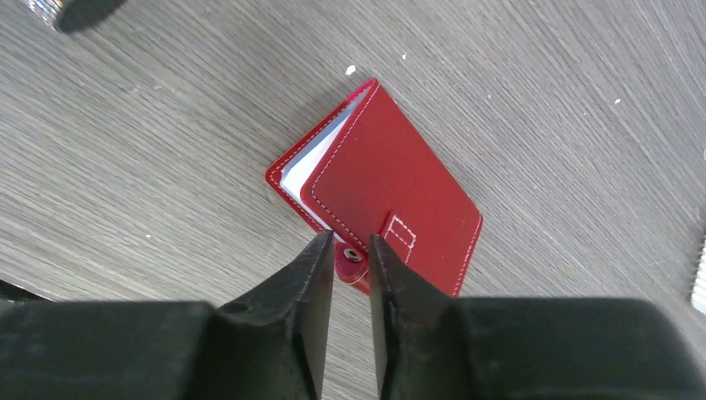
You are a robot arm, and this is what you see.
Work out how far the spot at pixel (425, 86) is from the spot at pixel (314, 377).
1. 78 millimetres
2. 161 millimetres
2
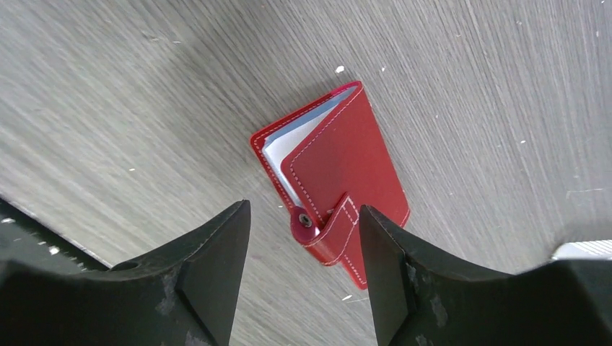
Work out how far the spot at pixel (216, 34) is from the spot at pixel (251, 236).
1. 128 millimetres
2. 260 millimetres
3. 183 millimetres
1
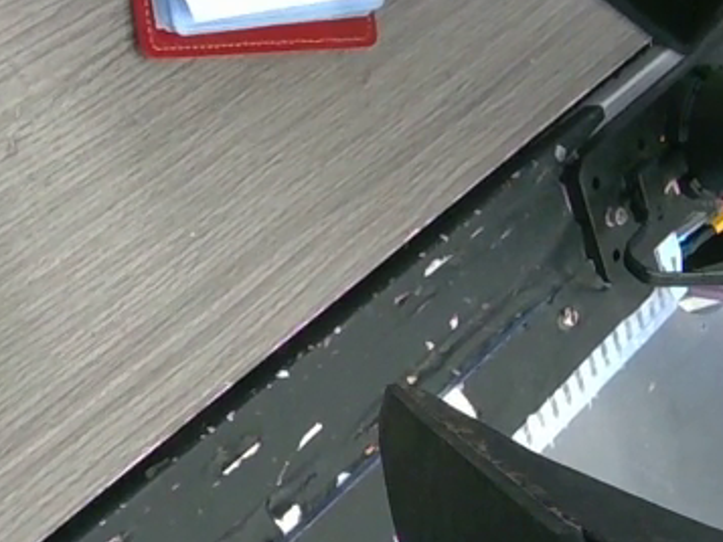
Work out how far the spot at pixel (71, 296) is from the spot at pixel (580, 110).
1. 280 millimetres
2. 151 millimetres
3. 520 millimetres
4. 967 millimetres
1
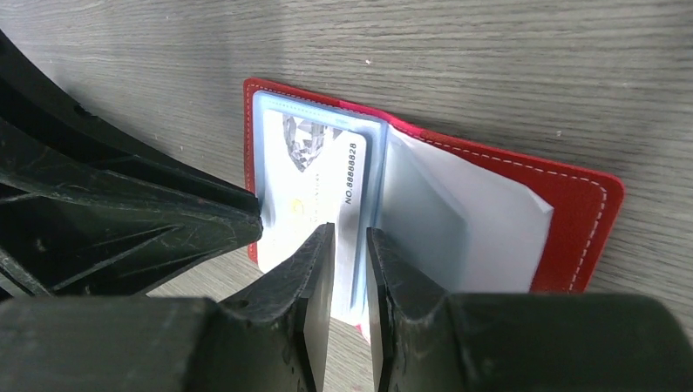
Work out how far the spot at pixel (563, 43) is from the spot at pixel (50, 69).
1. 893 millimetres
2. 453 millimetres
2
